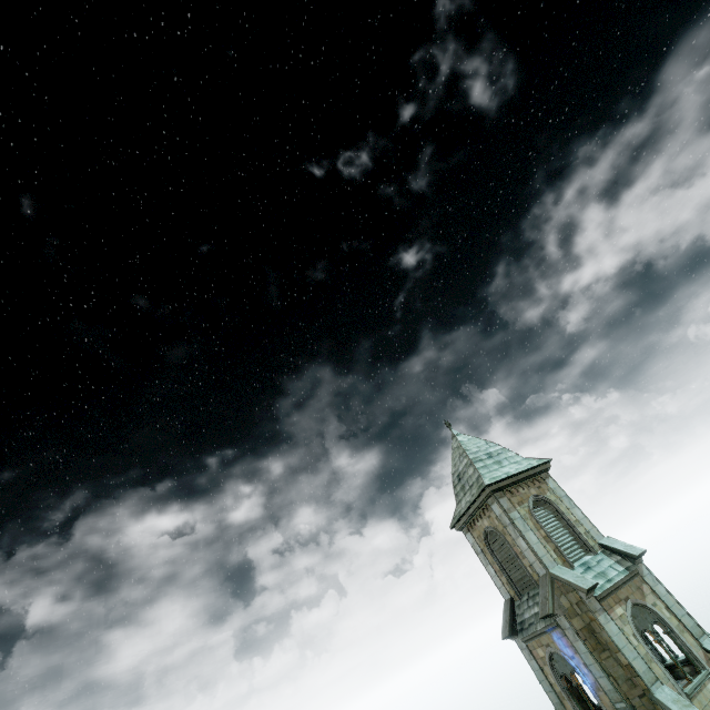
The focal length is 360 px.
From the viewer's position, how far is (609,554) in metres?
19.3

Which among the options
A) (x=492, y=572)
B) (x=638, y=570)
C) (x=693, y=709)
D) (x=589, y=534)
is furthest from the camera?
(x=492, y=572)

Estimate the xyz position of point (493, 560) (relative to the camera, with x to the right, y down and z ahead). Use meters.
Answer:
(8.51, 12.68, 21.88)

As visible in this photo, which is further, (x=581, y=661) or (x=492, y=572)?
(x=492, y=572)

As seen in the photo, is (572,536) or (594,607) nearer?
(594,607)

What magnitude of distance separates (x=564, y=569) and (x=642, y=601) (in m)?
3.55

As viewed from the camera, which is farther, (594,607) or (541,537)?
(541,537)

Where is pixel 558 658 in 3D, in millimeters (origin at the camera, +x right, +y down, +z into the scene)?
(10116, 15077, 17641)

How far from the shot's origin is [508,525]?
798 inches

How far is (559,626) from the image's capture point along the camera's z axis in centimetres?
1714

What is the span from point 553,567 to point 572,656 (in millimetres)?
3601

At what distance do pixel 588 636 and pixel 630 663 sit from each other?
5.32 feet

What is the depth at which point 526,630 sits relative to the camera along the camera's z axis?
62.2 ft

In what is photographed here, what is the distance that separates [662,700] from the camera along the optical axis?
46.5 ft

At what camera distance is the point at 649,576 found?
18219 millimetres

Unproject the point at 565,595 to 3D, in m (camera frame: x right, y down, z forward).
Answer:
(10.39, 11.87, 17.55)

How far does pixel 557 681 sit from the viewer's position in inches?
698

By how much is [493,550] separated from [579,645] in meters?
5.98

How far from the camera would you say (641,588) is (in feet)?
58.0

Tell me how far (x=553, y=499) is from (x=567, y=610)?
6.01 m

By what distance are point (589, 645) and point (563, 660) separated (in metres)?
2.26

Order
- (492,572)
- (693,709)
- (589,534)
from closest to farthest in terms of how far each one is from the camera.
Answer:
1. (693,709)
2. (589,534)
3. (492,572)

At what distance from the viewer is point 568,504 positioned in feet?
70.6
